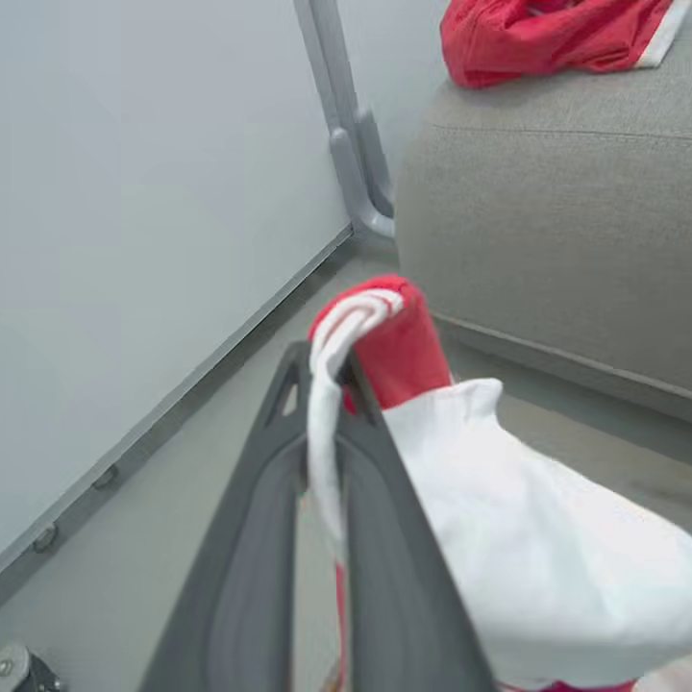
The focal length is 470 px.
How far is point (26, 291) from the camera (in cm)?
47.0
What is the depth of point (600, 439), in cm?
50.5
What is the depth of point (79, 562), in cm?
58.8
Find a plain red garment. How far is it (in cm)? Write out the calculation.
Pixel: (512, 39)
Edges: (442, 44), (648, 44)
Apparent size = 648 − 442 = 206 px
Physical size ≈ 16.0 cm
Distance from the camera = focal length × physical size / apparent size = 470 × 16.0 / 206 = 36.5 cm
